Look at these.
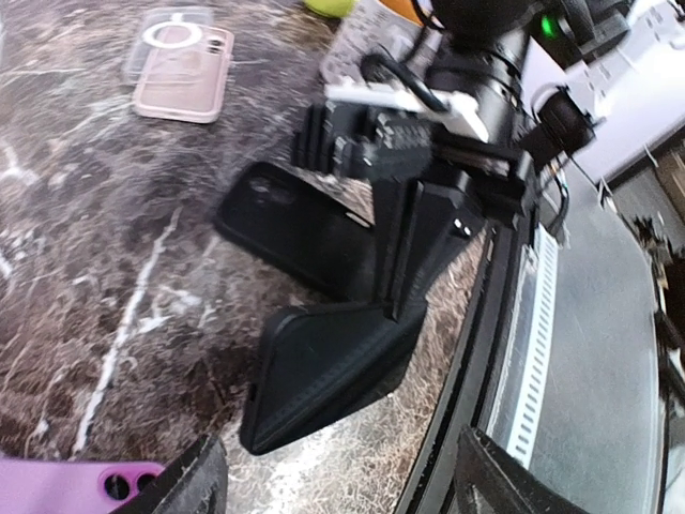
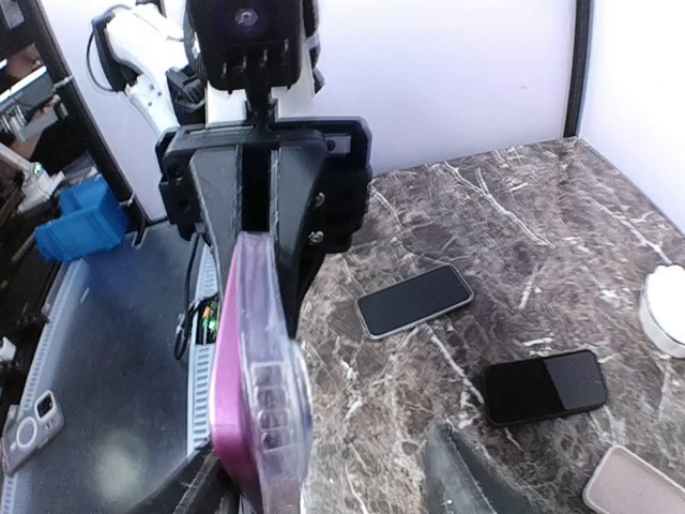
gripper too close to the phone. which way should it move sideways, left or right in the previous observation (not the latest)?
Right.
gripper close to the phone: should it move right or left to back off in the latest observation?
Left.
